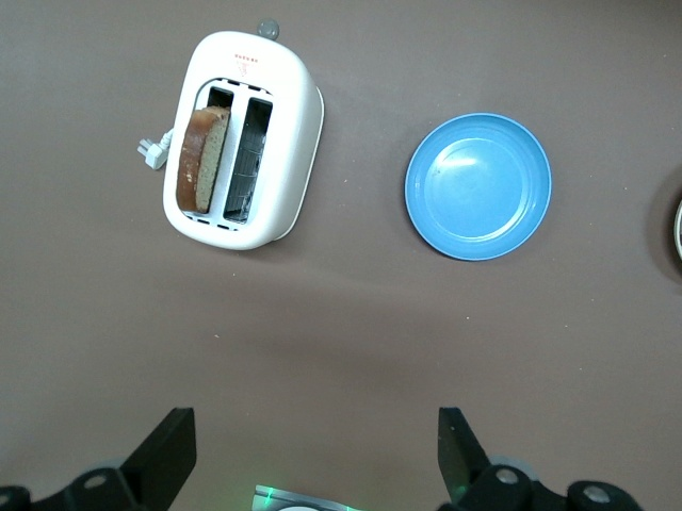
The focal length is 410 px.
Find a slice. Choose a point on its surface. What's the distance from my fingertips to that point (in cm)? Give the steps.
Where the fingertips would meet: at (318, 416), depth ≈ 16.4 cm
Slice: at (205, 135), depth ≈ 38.0 cm
Forward = object depth − fingertip depth = 38.0 − 16.4 = 21.6 cm
Right of the fingertips ≈ -11.8 cm
Down from the fingertips ≈ -17.7 cm
Total distance = √(forward² + right² + down²) = √(21.6² + (-11.8)² + (-17.7)²) = 30.3 cm
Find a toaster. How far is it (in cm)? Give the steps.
Location: (245, 73)
Opposite edges: (220, 247), (267, 38)
Size in pixels = √((267 − 220)² + (247 − 38)²) = 214 px
True size ≈ 21.7 cm
Distance from the camera = focal length × true size / size in pixels = 410 × 21.7 / 214 = 41.6 cm
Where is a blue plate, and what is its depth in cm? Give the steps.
Location: (480, 178)
Opposite edges: (477, 113), (477, 260)
Size in pixels = 260 − 113 = 147 px
True size ≈ 19.8 cm
Distance from the camera = focal length × true size / size in pixels = 410 × 19.8 / 147 = 55.2 cm
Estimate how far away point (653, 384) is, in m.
0.620
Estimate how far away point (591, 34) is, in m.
0.542
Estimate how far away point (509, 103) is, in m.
0.560
